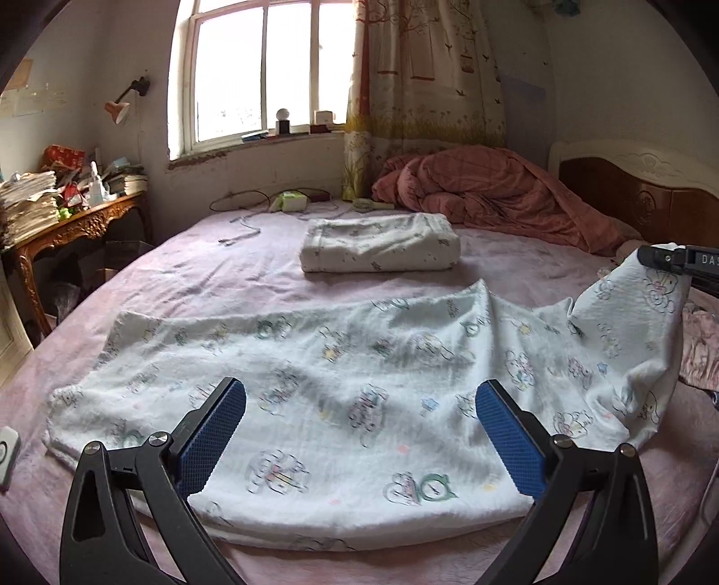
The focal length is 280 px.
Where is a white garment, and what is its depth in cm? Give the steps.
Position in the image: (403, 242)
Edges: (302, 245), (459, 240)
Apparent span = sqrt((459 - 302)^2 + (245 - 240)^2) = 157 px
Actual span ≈ 30.3 cm
Distance = focal length * actual span / apparent span = 280 * 30.3 / 157 = 54.0 cm
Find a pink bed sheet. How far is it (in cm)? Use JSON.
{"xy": [193, 275], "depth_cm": 52.6}
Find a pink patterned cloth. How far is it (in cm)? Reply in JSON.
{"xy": [483, 187], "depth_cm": 89.4}
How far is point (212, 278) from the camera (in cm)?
50.9
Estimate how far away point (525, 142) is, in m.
1.194
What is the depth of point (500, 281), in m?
0.503
